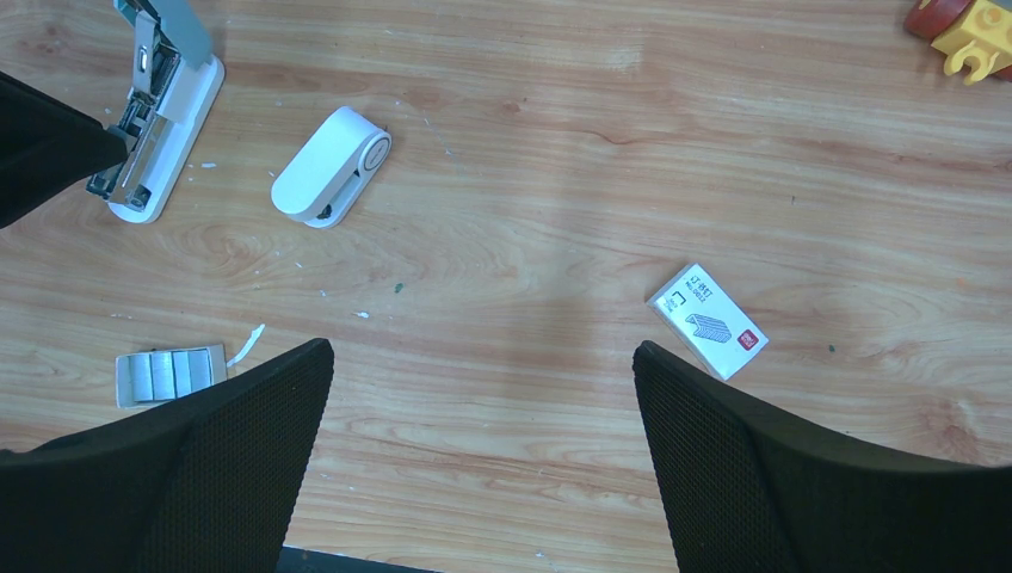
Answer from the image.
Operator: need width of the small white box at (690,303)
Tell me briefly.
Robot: To fit around the small white box at (690,303), the fingers should spread 3.2 cm.
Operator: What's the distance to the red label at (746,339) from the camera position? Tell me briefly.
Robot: Seen from the camera, the red label at (746,339) lies at a depth of 25.7 cm.
